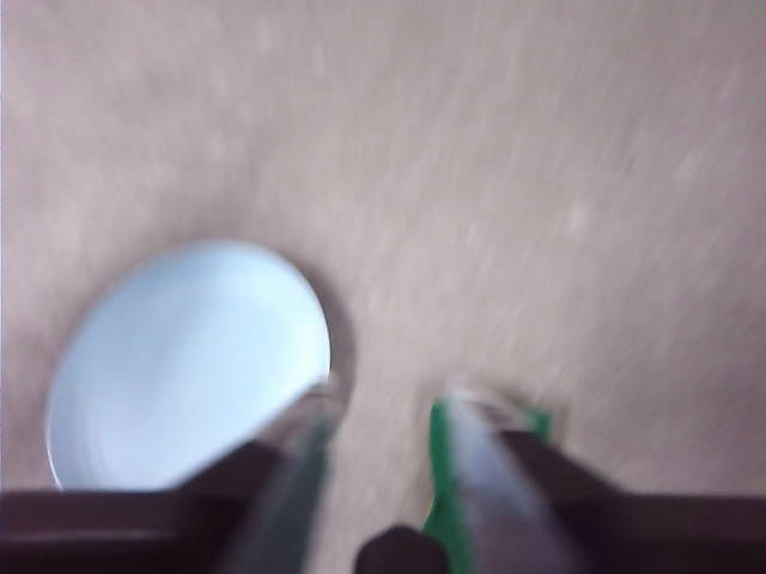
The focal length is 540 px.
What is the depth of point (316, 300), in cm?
36.2
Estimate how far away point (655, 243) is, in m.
0.362
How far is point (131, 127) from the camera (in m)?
0.514
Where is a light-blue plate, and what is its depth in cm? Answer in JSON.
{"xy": [208, 340], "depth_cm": 38.7}
